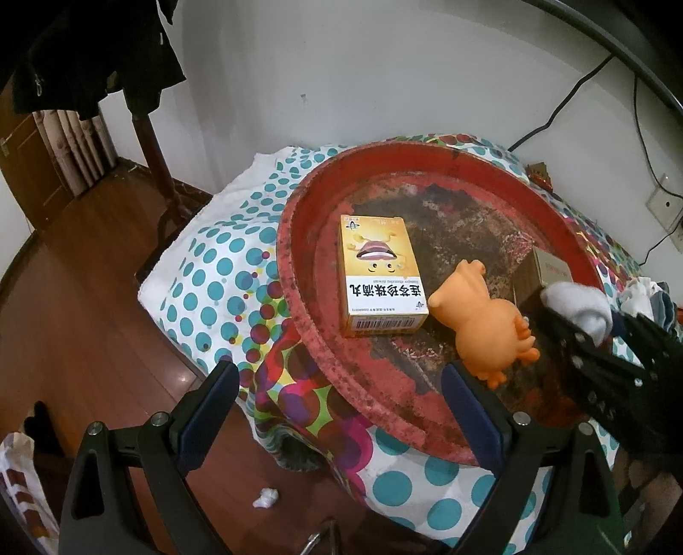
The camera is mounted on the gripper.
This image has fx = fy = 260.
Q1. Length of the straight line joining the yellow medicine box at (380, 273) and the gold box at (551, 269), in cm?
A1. 15 cm.

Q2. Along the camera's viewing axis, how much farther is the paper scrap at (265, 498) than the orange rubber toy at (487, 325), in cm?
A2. 37 cm.

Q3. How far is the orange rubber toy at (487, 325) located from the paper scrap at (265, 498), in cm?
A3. 71 cm.

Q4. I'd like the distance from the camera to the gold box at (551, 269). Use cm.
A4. 17 cm.

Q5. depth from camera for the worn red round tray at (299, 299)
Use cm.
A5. 15 cm.

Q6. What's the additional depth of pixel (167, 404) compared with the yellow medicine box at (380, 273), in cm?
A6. 50 cm.

